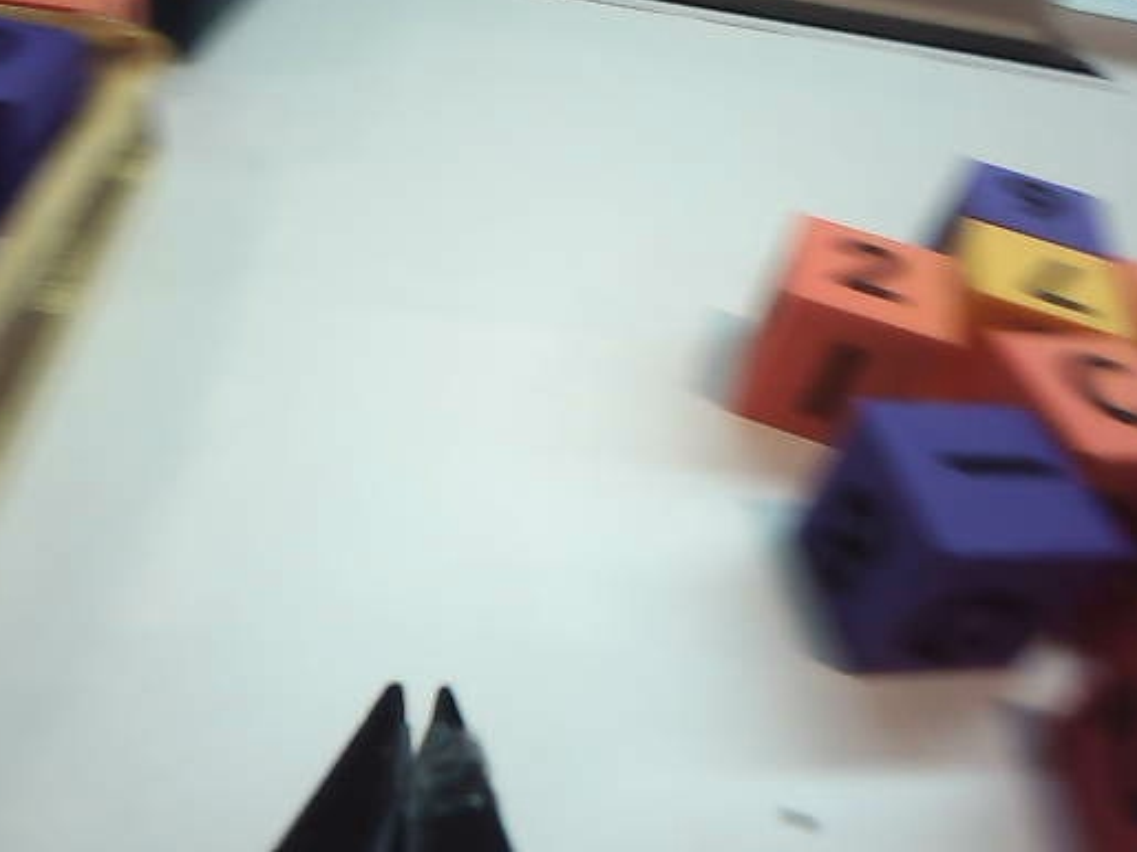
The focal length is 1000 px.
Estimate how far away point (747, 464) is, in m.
0.305
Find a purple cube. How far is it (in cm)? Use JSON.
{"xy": [1056, 213], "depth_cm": 36.6}
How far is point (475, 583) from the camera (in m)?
0.253
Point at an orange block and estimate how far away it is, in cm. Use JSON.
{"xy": [864, 321], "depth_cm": 29.1}
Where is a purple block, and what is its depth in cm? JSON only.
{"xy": [959, 537], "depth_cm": 22.5}
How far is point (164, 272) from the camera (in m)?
0.327
